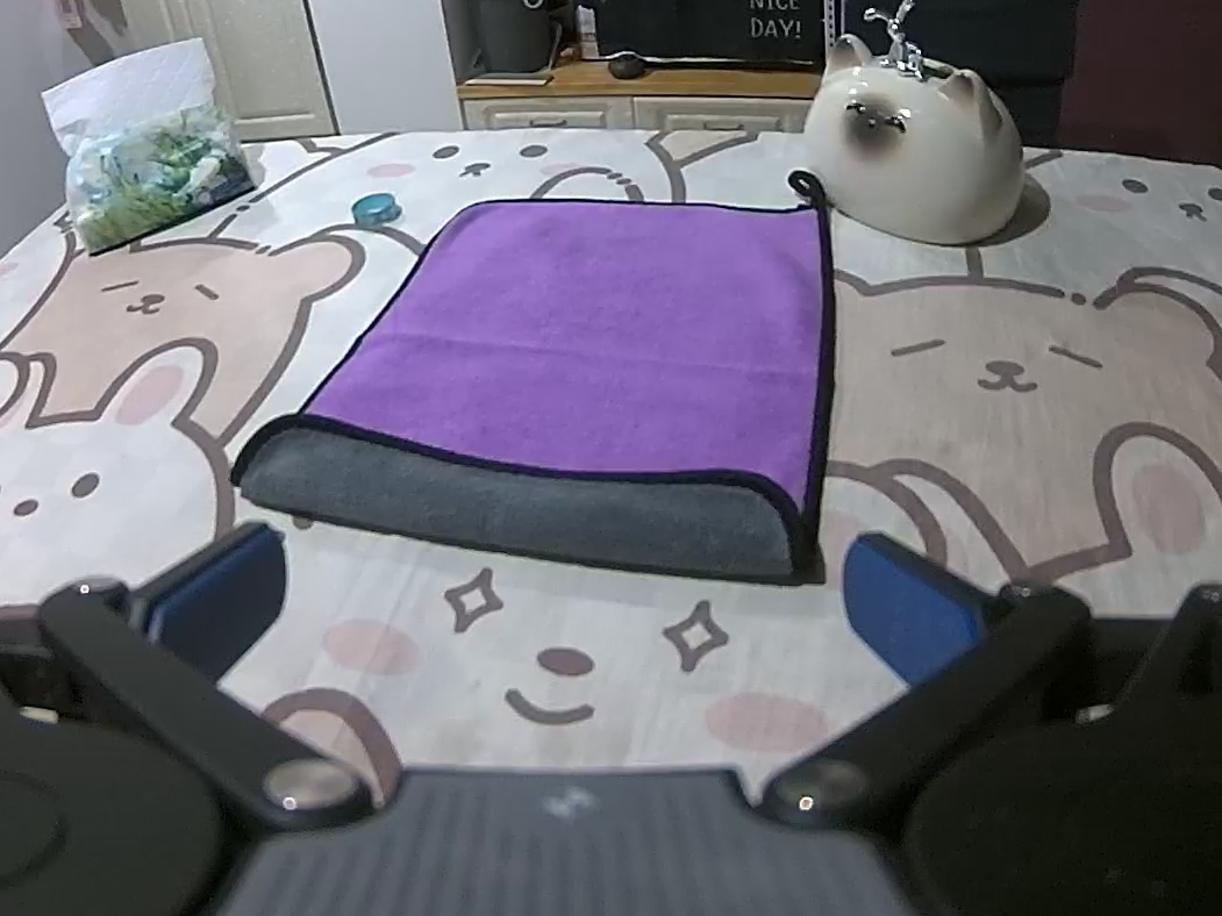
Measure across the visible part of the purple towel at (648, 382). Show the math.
Actual size ≈ 29.4 cm
Opposite edges: (343, 361), (829, 396)
Size in pixels = √((829 − 343)² + (396 − 361)²) = 487 px
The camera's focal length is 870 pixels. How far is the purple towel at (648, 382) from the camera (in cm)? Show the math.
Depth = focal length × actual size / size in pixels = 870 × 29.4 / 487 = 52.5 cm
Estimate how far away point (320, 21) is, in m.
2.366
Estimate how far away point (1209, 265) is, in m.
0.507
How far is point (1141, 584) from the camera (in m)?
0.326
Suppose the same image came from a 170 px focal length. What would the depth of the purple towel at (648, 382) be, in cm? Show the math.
Depth = focal length × actual size / size in pixels = 170 × 29.4 / 487 = 10.3 cm
